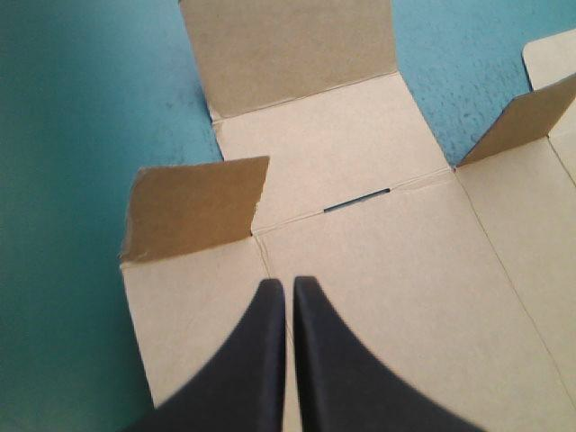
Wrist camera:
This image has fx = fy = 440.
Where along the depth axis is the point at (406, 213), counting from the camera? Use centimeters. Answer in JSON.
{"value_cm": 36.3}

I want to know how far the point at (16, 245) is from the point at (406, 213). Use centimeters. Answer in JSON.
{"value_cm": 29.2}

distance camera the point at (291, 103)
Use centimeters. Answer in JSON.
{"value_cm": 38.5}

